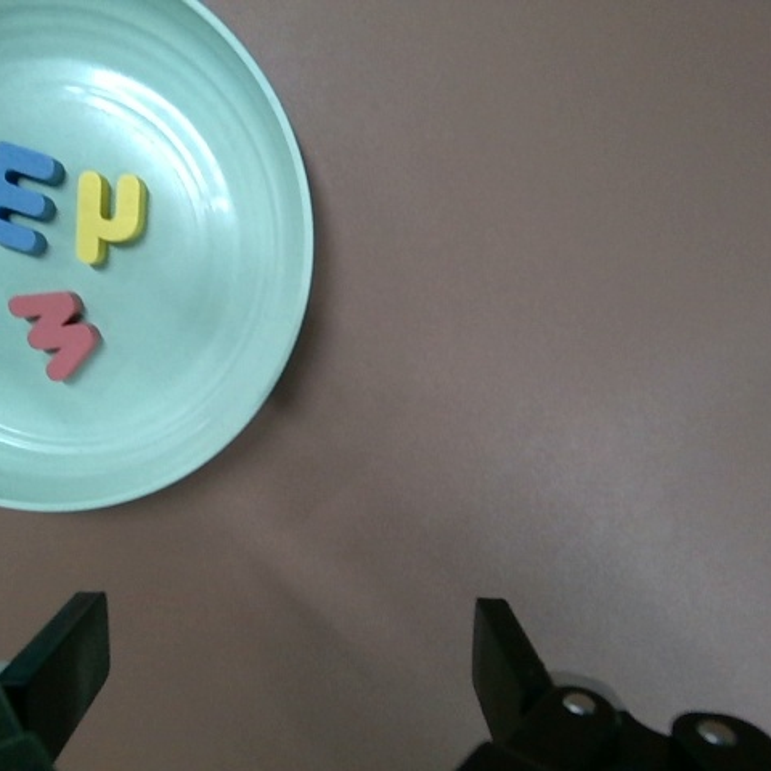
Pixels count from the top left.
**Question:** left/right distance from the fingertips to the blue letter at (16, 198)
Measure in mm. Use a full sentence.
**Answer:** For the fingers to line up with the blue letter at (16, 198), the hand should shift 108 millimeters left.

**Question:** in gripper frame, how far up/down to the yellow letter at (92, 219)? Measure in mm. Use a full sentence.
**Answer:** The TCP, moving up or down in the tool frame to center on the yellow letter at (92, 219), needs to go 121 millimeters up.

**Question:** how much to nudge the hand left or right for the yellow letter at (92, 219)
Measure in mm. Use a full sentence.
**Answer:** The lateral offset of the yellow letter at (92, 219) from the gripper fingertips is 80 millimeters left.

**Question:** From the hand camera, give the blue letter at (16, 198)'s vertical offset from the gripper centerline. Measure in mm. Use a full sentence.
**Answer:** In the eye-in-hand camera, the up/down gap between the gripper's aim and the blue letter at (16, 198) is 129 millimeters up.

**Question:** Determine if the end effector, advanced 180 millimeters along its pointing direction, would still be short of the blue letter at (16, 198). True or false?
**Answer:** false

